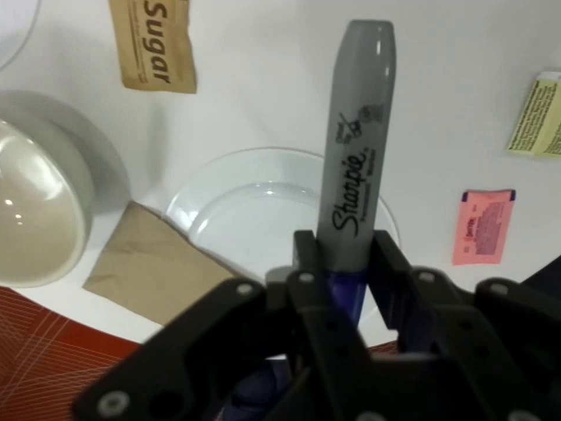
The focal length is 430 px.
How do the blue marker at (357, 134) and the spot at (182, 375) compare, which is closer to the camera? the spot at (182, 375)
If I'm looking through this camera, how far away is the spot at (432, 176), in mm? around 297 millimeters
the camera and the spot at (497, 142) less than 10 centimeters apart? no
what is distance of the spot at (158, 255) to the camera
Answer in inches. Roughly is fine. around 13 inches
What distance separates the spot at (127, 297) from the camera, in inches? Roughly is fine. around 15 inches
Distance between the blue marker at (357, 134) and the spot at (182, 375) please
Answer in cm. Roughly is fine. around 9 centimeters
